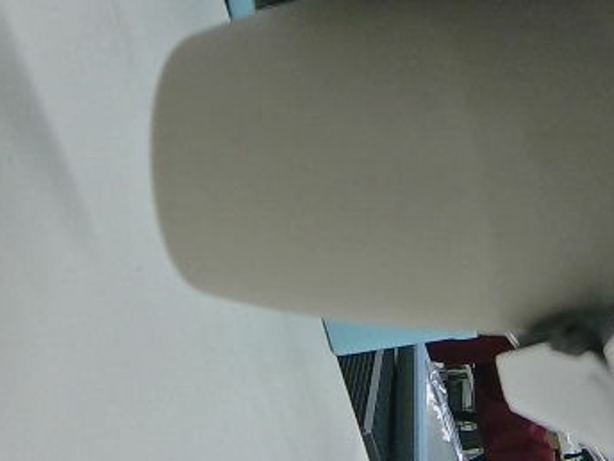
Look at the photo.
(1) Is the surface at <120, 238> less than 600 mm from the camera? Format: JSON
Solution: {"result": true}
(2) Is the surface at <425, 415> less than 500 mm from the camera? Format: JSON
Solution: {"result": false}
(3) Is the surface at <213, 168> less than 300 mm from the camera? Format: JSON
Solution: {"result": true}
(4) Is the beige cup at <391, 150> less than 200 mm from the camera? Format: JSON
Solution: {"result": true}
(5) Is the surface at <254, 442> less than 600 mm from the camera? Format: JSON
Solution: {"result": true}
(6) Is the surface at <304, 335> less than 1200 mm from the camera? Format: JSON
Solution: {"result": true}
